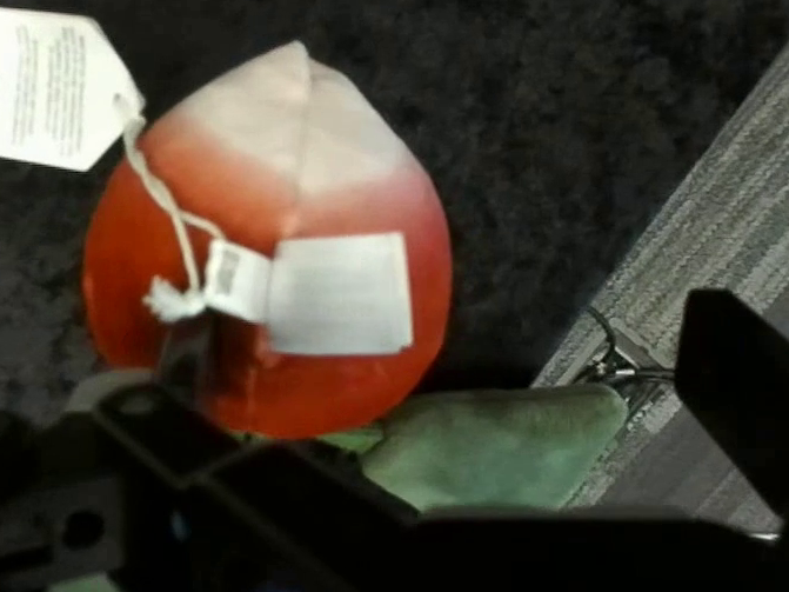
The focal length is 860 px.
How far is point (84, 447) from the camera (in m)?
0.113
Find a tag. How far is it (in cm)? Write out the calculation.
Position in the image: (37, 74)
Opposite edges: (32, 162), (47, 13)
Apparent span = √((47 - 32)² + (162 - 13)²) = 150 px
Physical span ≈ 3.3 cm
Distance from the camera = focal length · physical span / apparent span = 860 · 3.3 / 150 = 18.9 cm
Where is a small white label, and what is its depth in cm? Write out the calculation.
Position in the image: (235, 284)
Opposite edges: (231, 314), (244, 247)
Apparent span = √((244 - 231)² + (314 - 247)²) = 68 px
Physical span ≈ 1.1 cm
Distance from the camera = focal length · physical span / apparent span = 860 · 1.1 / 68 = 13.9 cm
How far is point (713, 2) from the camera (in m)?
0.231
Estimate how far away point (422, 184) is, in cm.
16.5
